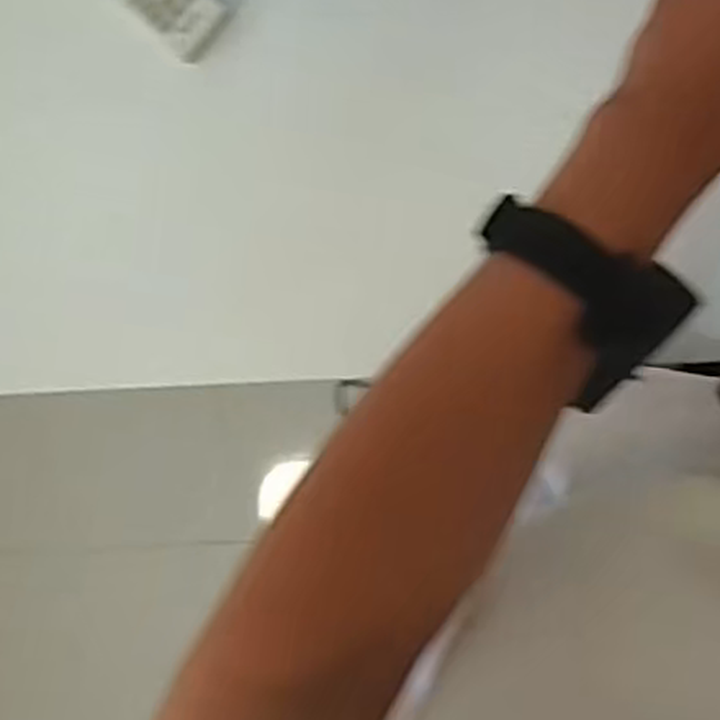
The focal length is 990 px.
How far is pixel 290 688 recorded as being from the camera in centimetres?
32.0

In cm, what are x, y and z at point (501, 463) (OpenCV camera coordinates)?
(5.3, 3.8, 35.7)

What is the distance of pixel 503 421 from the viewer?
351 millimetres

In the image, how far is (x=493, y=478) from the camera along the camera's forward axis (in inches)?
14.02

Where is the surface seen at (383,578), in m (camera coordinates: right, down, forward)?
(0.010, 0.073, 0.336)

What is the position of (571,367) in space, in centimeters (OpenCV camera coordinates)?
(8.0, 0.3, 36.1)

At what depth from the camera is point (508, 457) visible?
1.172 feet

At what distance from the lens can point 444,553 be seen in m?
0.351

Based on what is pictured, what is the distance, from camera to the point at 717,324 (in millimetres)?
650

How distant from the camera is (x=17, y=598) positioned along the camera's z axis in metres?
1.600

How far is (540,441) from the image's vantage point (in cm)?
36.5

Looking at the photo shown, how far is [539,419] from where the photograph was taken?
14.21 inches
